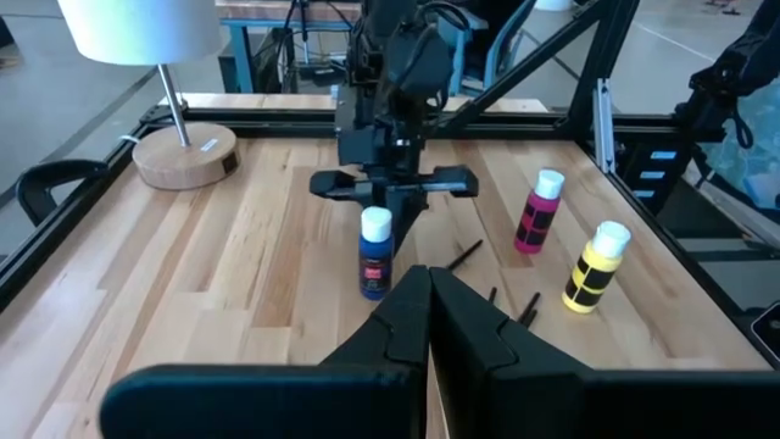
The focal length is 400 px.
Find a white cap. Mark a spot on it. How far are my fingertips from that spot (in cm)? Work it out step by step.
Where the fingertips would meet: pixel (428, 291), depth ≈ 11.0 cm
White cap: pixel (374, 217), depth ≈ 35.1 cm
Forward = object depth - fingertip depth = 35.1 - 11.0 = 24.1 cm
Right of the fingertips ≈ -2.6 cm
Down from the fingertips ≈ -2.4 cm
Total distance = √(forward² + right² + down²) = √(24.1² + (-2.6)² + (-2.4)²) = 24.4 cm
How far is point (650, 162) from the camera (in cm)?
72.0
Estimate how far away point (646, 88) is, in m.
2.812
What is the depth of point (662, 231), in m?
0.511
